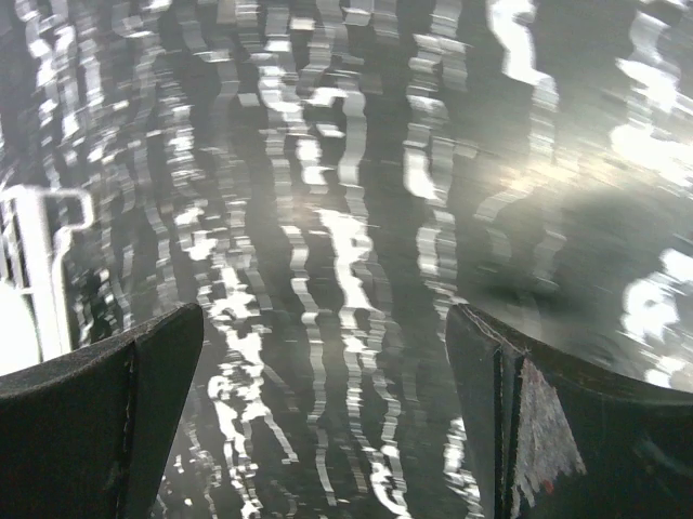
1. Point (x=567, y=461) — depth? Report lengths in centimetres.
7.5cm, roughly.
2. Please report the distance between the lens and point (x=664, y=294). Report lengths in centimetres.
It's about 18.4cm away.
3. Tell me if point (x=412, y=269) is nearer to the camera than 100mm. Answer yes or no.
No.
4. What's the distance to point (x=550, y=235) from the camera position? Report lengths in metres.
Somewhere near 0.204m.
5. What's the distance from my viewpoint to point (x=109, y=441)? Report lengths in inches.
The camera is 3.4in from point (x=109, y=441).
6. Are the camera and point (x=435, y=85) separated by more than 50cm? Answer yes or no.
No.
